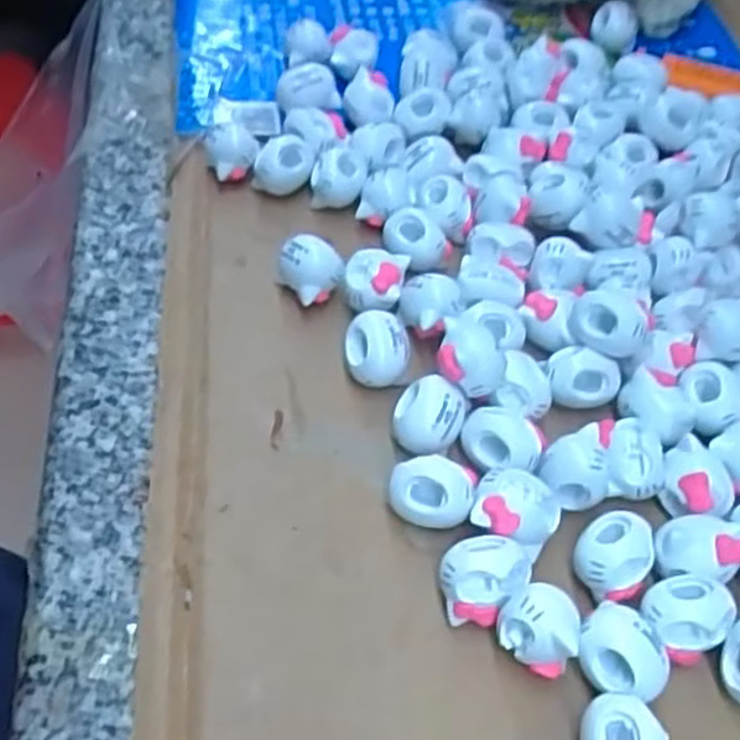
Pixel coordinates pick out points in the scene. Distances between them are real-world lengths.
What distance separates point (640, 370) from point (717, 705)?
10.6 centimetres

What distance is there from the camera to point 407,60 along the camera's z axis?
0.391 meters

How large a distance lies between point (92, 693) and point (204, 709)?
0.032 metres

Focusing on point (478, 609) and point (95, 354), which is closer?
point (478, 609)

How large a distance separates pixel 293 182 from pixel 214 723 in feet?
0.685

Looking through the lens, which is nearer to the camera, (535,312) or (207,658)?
(207,658)

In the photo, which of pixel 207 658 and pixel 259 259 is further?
pixel 259 259

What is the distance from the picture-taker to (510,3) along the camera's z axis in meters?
0.452

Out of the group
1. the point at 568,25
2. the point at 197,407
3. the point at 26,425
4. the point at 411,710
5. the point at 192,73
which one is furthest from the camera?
the point at 26,425

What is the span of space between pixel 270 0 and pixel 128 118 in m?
0.110

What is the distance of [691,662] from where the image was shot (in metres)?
0.251

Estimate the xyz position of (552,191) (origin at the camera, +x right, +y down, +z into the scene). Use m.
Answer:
(0.071, -0.070, 0.340)

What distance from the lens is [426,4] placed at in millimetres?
456

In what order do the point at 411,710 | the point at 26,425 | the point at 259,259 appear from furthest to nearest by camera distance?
1. the point at 26,425
2. the point at 259,259
3. the point at 411,710

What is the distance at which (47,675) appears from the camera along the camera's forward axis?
242 mm

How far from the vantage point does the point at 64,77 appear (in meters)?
0.525

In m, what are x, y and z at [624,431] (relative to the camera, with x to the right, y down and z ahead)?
(0.082, 0.020, 0.283)

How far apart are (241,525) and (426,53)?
0.235 meters

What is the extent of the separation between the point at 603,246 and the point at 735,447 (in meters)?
0.089

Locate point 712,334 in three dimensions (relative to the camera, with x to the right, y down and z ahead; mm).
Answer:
(118, -12, 303)

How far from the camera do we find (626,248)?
12.86 inches

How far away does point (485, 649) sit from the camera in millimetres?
250

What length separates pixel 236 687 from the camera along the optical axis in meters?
0.240
